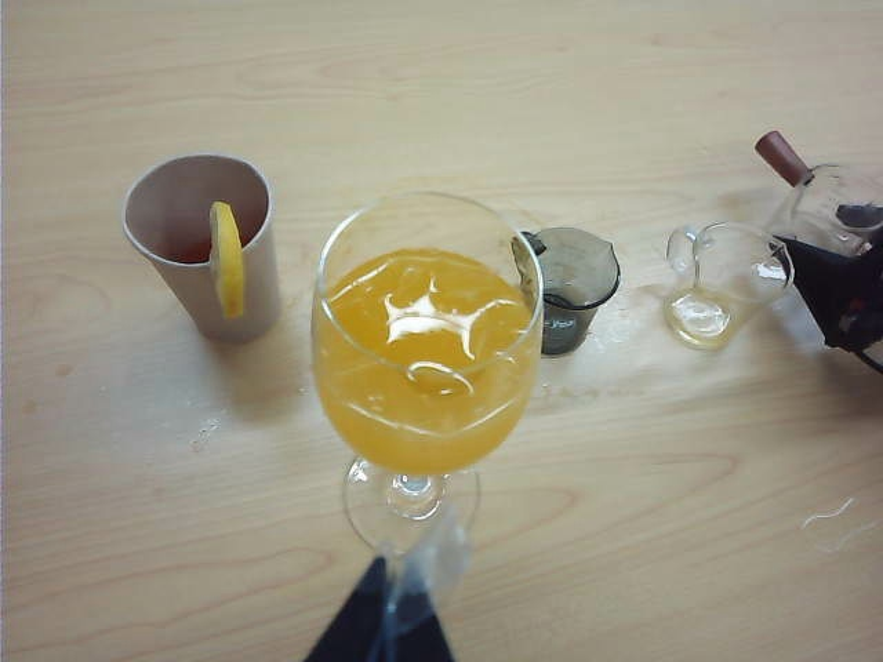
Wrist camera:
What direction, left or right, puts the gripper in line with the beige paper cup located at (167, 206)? Should be left.
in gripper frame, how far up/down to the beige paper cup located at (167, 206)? It's 2.7 cm down.
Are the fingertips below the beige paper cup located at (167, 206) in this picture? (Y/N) Y.
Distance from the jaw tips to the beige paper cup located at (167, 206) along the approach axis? Something like 26.7 cm.
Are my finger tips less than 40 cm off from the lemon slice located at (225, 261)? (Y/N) Y
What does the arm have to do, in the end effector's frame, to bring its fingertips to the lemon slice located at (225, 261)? It's 9.1 cm left, 2.5 cm down and 18.7 cm forward in the gripper's frame.
